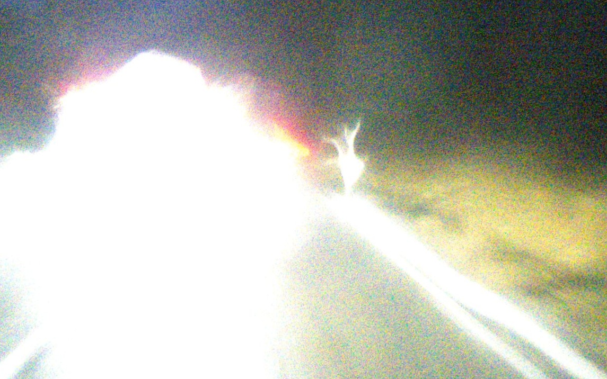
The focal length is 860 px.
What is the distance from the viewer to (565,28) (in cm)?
2133

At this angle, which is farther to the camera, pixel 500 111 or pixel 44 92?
pixel 44 92

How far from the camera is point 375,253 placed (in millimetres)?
11593

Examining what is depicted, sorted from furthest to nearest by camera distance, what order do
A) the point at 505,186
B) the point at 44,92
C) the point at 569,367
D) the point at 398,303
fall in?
the point at 44,92 → the point at 505,186 → the point at 398,303 → the point at 569,367

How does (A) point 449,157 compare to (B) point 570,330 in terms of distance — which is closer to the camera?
(B) point 570,330

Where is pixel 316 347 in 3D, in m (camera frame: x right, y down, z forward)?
(0.09, 1.13, 6.50)

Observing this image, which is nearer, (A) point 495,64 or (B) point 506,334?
(B) point 506,334

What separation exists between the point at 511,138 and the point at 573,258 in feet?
29.1

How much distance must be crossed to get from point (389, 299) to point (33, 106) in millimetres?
36579

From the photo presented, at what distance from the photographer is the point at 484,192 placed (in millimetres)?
15183

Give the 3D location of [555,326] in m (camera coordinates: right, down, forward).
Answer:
(1.92, 0.99, 6.68)

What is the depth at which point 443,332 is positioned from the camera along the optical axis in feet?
23.1

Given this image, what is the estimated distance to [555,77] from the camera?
20417 mm

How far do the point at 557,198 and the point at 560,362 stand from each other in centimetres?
634

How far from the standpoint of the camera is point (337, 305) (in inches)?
312

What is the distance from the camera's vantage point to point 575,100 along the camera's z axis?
17516mm

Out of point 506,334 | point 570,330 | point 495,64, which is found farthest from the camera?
point 495,64

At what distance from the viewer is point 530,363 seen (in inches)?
243

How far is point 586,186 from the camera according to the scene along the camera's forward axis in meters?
11.7

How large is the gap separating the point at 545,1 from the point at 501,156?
648 centimetres

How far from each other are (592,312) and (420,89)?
25.1 meters

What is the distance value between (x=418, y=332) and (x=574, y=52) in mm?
14986

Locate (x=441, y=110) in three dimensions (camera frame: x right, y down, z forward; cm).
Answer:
(420, -228, 2610)
